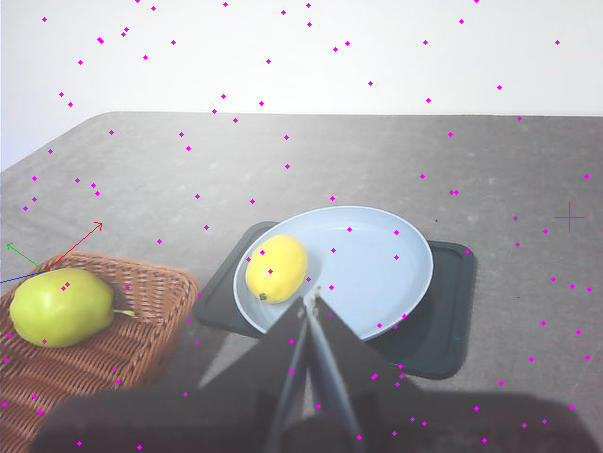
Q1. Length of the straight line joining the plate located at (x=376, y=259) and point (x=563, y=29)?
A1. In the real scene, the plate located at (x=376, y=259) and point (x=563, y=29) are separated by 43.1 centimetres, point to point.

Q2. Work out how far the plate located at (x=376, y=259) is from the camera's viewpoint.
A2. From where the picture was taken, the plate located at (x=376, y=259) is about 44.5 centimetres away.

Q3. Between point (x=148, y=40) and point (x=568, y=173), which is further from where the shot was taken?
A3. Comparing point (x=568, y=173) with point (x=148, y=40), the object at greater depth is point (x=148, y=40).

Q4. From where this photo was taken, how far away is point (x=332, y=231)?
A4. Point (x=332, y=231) has a depth from the camera of 49.1 centimetres.

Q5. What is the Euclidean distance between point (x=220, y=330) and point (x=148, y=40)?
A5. In the real scene, point (x=220, y=330) and point (x=148, y=40) are separated by 66.3 centimetres, point to point.

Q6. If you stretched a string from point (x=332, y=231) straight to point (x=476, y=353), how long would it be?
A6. The real-world distance between point (x=332, y=231) and point (x=476, y=353) is approximately 20.2 centimetres.

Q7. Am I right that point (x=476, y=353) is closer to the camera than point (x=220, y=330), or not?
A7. yes

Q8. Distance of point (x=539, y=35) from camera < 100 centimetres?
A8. yes

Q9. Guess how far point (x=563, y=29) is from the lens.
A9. Looking through the camera, point (x=563, y=29) is about 57.8 centimetres away.

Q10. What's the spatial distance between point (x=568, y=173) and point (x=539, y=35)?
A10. A straight line from point (x=568, y=173) to point (x=539, y=35) would be 20.9 centimetres long.

